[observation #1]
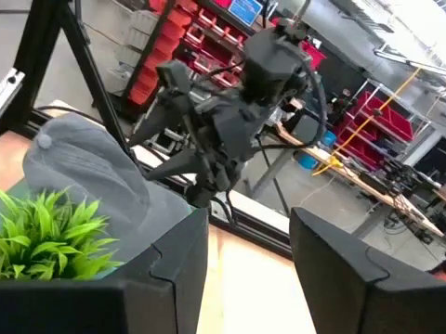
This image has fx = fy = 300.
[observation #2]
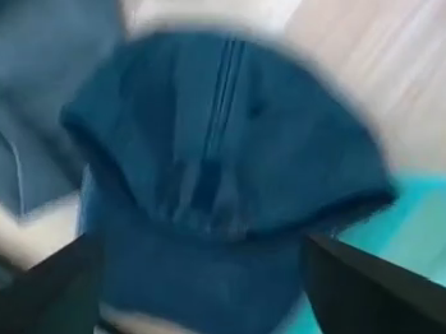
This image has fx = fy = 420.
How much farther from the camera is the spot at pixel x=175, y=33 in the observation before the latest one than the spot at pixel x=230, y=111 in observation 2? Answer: 6.7 ft
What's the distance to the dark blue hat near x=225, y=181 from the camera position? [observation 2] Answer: ~1.0 ft
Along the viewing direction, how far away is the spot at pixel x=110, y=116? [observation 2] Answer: ~0.8 ft
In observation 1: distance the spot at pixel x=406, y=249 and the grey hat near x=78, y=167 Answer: ~15.3 ft
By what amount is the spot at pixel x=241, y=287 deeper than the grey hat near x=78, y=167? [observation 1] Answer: ~0.6 ft
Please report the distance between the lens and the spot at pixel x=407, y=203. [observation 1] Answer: ~9.2 ft
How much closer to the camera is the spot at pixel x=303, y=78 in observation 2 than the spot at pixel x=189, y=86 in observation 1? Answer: 0.3 ft
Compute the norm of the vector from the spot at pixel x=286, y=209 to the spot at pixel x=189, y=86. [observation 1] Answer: ~9.4 ft
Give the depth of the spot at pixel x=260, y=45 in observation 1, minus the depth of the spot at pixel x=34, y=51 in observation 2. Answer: 0.2 ft
